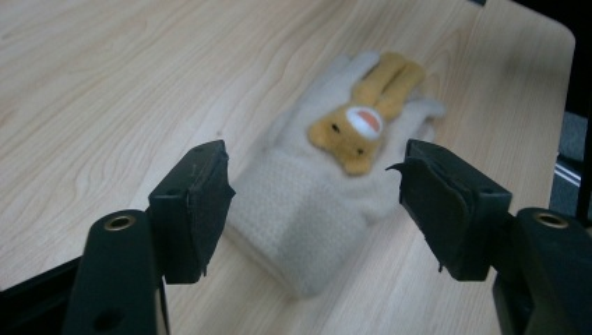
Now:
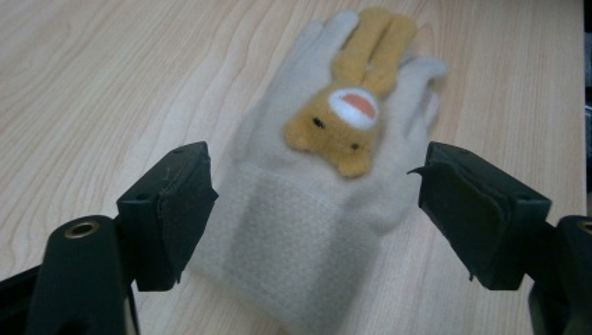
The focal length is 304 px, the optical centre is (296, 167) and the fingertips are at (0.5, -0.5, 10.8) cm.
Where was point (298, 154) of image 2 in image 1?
[316, 149]
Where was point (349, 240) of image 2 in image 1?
[344, 221]
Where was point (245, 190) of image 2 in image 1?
[271, 168]
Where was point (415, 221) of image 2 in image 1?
[399, 226]
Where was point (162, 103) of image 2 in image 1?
[210, 96]
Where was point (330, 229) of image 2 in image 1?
[331, 209]
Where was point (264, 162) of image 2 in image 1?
[289, 150]
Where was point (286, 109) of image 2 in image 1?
[312, 115]
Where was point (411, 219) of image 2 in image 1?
[395, 221]
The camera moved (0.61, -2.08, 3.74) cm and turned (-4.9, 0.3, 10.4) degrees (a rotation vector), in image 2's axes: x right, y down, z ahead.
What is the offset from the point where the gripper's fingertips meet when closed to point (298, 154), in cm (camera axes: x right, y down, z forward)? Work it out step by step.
Match in image 1: (316, 149)
Lens distortion: small
Corrected for the turn = (316, 149) rotated by (4.9, -0.3, -10.4) degrees = (309, 120)
Shift in y = 120 - 154 = -34 px
Pixels from centre = 120 - 167 = -47 px
Depth = (focal length * move down - pixels from centre * move ahead) / shift = (304 * (-2.08) - (-47) * 3.74) / (-34) = (-632.32 - (-175.78)) / (-34) = -456.54 / (-34) = 13.4 cm
Right of the camera = (x - centre x) * depth / focal length = (298 - 296) * 13.4 / 304 = 0.1 cm
Down from the camera = (y - centre y) * depth / focal length = (154 - 167) * 13.4 / 304 = -0.6 cm
From the fingertips = (right, down, depth) - fingertips = (0.1, -0.6, 13.4) - (0.5, -0.5, 10.8) = (-0.4, -0.1, 2.6) cm
Would closing now pinch that exact spot? no
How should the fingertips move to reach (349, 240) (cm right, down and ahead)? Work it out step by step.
Match in image 1: (344, 221)
Lens distortion: small
Corrected for the turn = (344, 221) rotated by (4.9, -0.3, -10.4) degrees = (348, 185)
Shift in y = 185 - 240 = -55 px
Pixels from centre = 185 - 167 = 18 px
Depth = (focal length * move down - pixels from centre * move ahead) / shift = (304 * (-2.08) - 18 * 3.74) / (-55) = (-632.32 - 67.32) / (-55) = -699.64 / (-55) = 12.7 cm
Right of the camera = (x - centre x) * depth / focal length = (349 - 296) * 12.7 / 304 = 2.2 cm
Down from the camera = (y - centre y) * depth / focal length = (240 - 167) * 12.7 / 304 = 3.0 cm
From the fingertips = (right, down, depth) - fingertips = (2.2, 3.0, 12.7) - (0.5, -0.5, 10.8) = (1.7, 3.5, 1.9) cm
Would closing now pinch that exact spot? no
